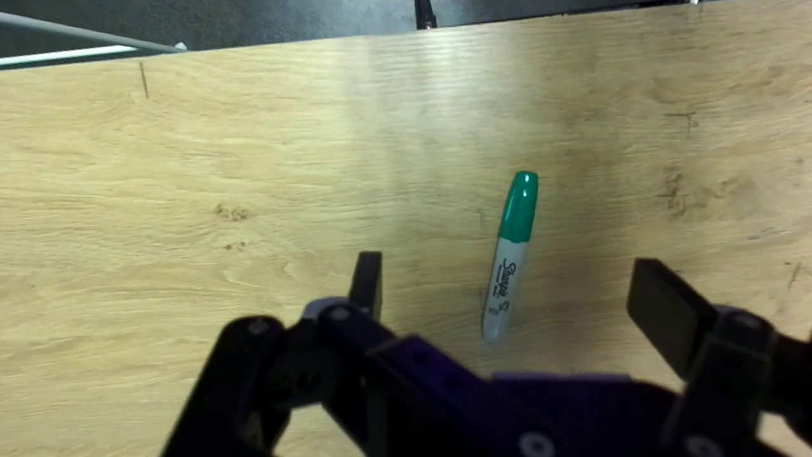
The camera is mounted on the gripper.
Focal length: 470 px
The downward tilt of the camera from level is 75°.
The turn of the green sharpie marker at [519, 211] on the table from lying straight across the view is 82°.
